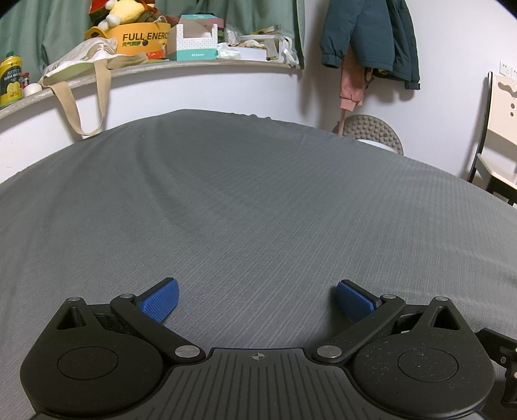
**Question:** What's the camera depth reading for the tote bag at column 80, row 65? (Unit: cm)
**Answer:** Close to 40.9 centimetres.

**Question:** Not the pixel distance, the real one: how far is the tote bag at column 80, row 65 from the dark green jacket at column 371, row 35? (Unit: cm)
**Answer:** 111.0 centimetres or so.

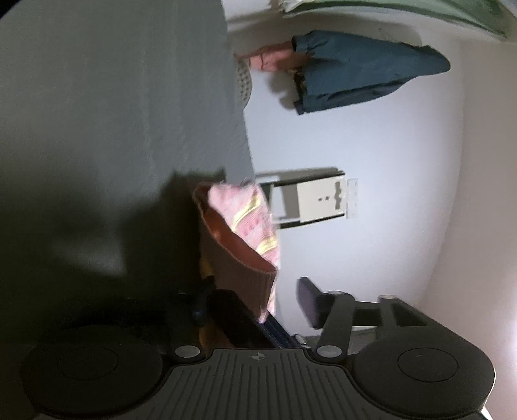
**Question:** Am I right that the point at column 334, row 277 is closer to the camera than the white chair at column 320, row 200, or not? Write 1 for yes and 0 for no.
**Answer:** 0

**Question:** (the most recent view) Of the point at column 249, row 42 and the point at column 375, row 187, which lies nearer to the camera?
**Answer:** The point at column 249, row 42 is the nearer one.

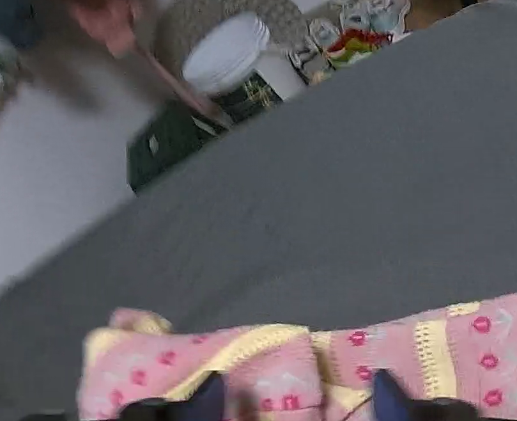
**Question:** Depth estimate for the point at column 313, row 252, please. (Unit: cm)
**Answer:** Approximately 29.8 centimetres.

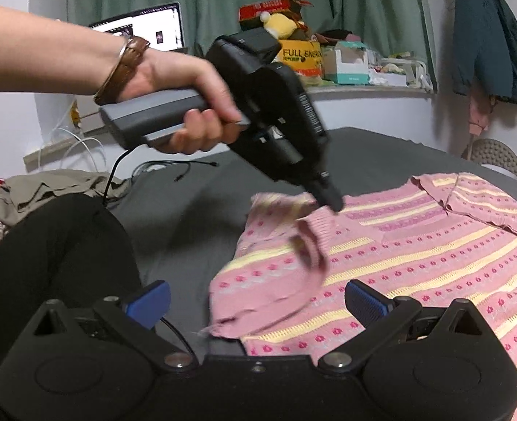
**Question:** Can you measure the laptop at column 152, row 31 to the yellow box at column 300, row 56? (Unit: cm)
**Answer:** It comes to 67.9 centimetres.

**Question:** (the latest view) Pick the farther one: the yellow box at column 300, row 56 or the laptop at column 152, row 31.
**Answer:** The yellow box sits farther back.

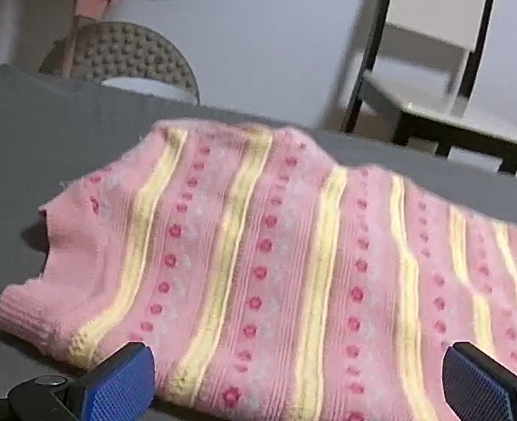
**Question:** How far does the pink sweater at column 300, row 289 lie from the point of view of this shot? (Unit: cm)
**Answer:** Roughly 26.1 centimetres from the viewpoint.

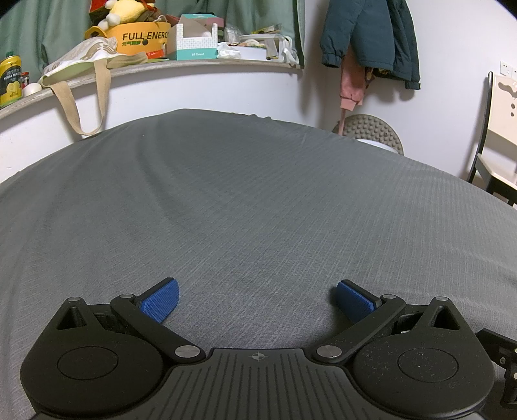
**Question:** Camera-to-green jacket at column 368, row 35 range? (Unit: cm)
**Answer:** 75.9 centimetres.

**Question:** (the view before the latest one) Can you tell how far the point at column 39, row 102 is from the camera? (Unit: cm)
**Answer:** Around 42.8 centimetres.

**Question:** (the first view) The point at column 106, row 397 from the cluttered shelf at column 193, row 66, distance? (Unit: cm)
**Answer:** They're about 80.4 centimetres apart.

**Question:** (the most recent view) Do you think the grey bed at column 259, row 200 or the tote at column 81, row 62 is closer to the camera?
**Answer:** The grey bed sits closer.

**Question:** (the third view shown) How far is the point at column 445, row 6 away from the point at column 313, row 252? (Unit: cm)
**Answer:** Roughly 113.4 centimetres.

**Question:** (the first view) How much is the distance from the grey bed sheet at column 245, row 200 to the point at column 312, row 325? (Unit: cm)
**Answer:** I get 14.4 centimetres.

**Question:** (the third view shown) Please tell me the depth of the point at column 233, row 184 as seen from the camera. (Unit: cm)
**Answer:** It's roughly 39.3 centimetres from the lens.

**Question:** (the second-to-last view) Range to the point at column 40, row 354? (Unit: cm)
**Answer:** Estimated at 19.7 centimetres.

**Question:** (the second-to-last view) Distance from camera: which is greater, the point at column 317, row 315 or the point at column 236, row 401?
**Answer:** Farther: the point at column 317, row 315

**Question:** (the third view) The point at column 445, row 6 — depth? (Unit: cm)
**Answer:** Around 114.7 centimetres.

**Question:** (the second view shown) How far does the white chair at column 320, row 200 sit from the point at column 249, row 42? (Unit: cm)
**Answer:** ~112.9 centimetres

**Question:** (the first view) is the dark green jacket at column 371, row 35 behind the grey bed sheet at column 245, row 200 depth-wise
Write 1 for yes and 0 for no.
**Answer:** 1

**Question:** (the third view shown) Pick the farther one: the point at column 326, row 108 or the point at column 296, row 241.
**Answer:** The point at column 326, row 108 is further.

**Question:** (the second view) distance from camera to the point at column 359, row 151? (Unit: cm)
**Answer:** 148.5 centimetres, roughly.

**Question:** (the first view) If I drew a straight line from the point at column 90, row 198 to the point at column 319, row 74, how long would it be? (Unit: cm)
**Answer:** Close to 141.5 centimetres.

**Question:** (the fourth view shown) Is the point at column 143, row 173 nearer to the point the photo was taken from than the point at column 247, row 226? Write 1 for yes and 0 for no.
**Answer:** 0

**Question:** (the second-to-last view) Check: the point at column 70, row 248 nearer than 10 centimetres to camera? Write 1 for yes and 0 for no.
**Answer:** 0

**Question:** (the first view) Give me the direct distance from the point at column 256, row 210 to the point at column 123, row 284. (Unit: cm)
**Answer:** 13.5 centimetres or so.

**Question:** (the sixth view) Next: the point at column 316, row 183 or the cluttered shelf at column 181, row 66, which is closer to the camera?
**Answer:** The nearer one is the point at column 316, row 183.

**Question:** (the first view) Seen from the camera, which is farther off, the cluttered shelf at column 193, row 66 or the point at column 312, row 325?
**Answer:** Farther: the cluttered shelf at column 193, row 66

